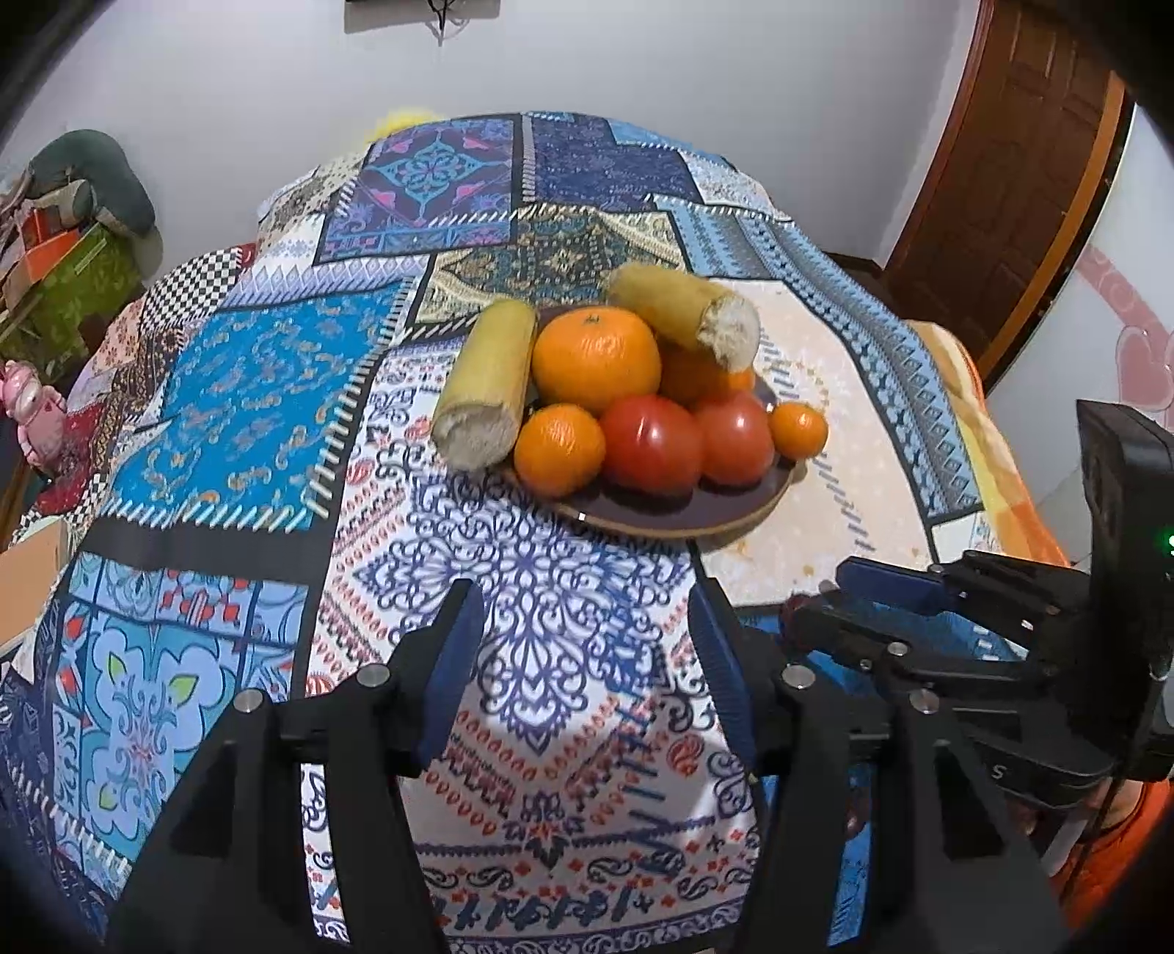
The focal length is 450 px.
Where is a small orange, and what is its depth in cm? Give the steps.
Pixel: (560, 448)
Edges: (524, 485), (592, 417)
Apparent size = √((592 − 524)² + (485 − 417)²) = 96 px
Actual size ≈ 3.8 cm
Depth = focal length × actual size ÷ apparent size = 450 × 3.8 ÷ 96 = 17.8 cm
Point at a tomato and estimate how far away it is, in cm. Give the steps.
Pixel: (654, 439)
Edges: (651, 395), (651, 493)
Apparent size = 493 − 395 = 98 px
Actual size ≈ 4.2 cm
Depth = focal length × actual size ÷ apparent size = 450 × 4.2 ÷ 98 = 19.3 cm
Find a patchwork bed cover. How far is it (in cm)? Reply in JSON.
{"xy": [263, 508], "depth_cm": 18.2}
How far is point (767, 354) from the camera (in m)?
0.301
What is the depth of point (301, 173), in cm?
88.1
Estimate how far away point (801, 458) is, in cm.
22.1
